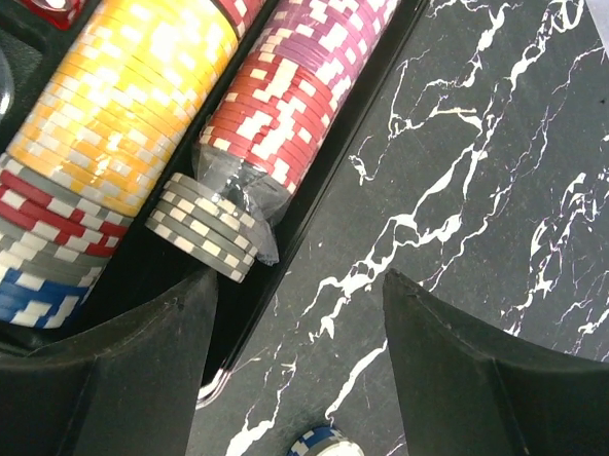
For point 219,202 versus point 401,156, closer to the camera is point 219,202.
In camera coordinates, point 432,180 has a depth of 229 mm.
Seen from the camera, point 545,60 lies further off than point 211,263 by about 129 mm.
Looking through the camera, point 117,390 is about 72 mm away.
